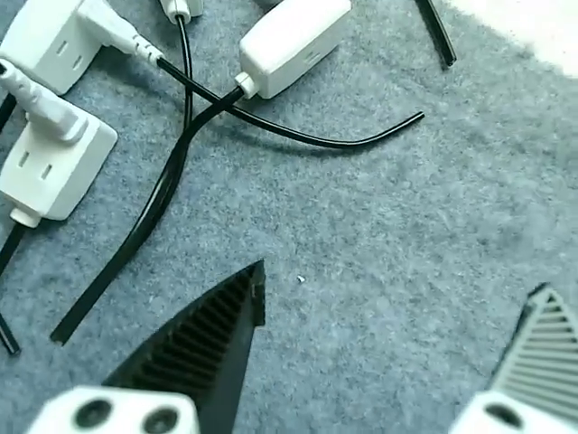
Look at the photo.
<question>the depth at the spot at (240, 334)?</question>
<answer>0.108m.</answer>
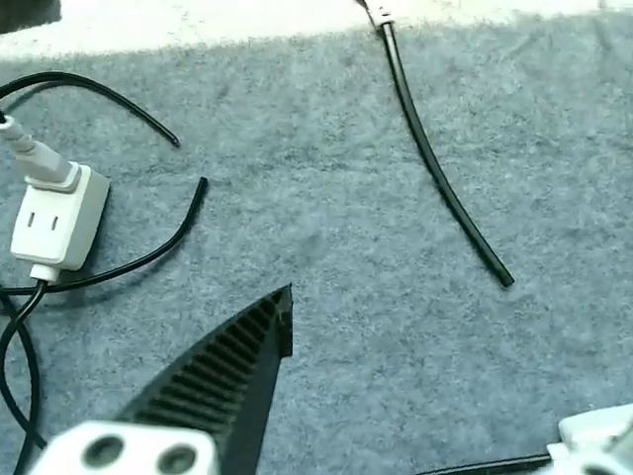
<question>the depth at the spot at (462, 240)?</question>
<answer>0.200m.</answer>
